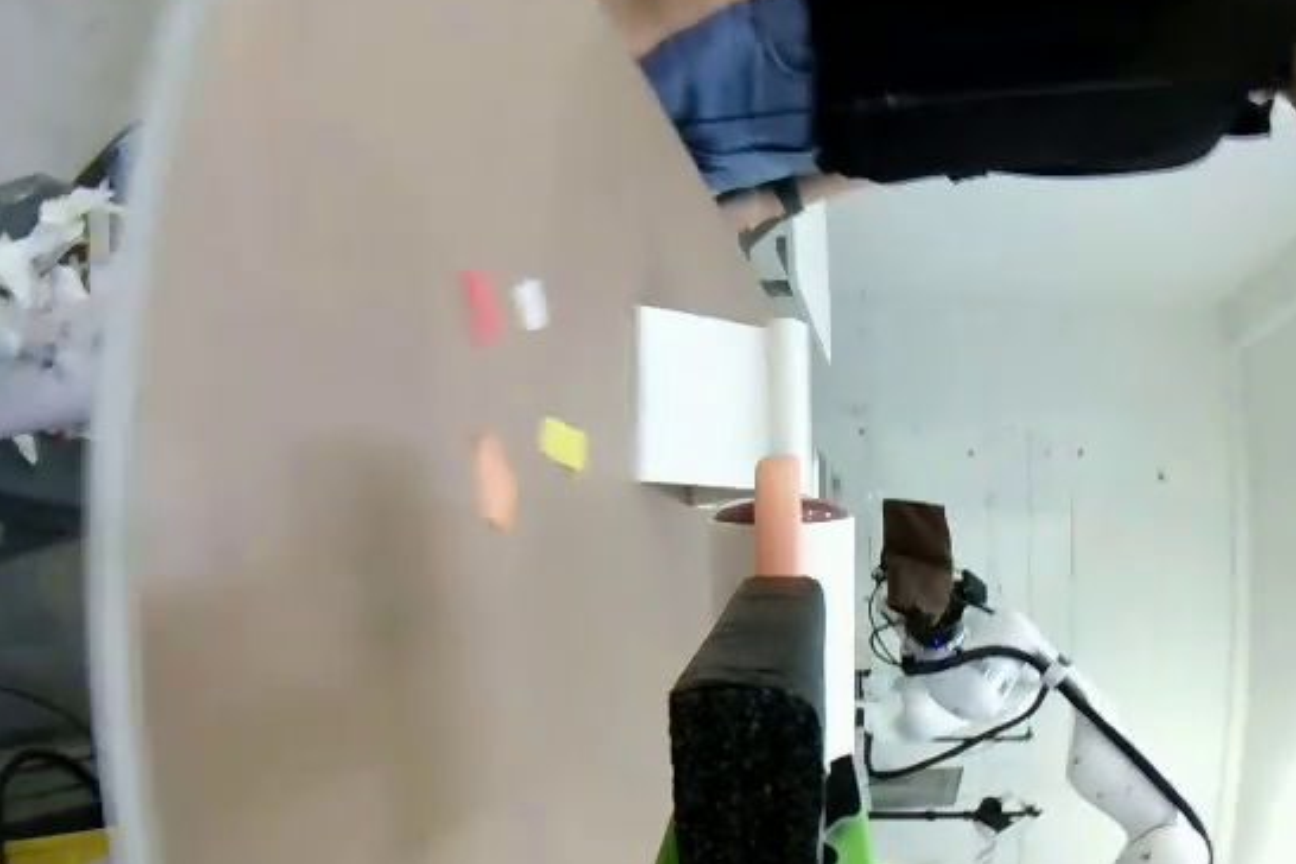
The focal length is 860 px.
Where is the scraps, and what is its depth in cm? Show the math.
Position in the image: (497, 478)
Endpoints: (494, 435), (494, 528)
Apparent size = 528 − 435 = 93 px
Real size ≈ 3.5 cm
Distance = focal length × real size / apparent size = 860 × 3.5 / 93 = 32.4 cm
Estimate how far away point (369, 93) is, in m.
0.224
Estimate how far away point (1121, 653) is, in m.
3.670
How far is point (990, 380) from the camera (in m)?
3.889
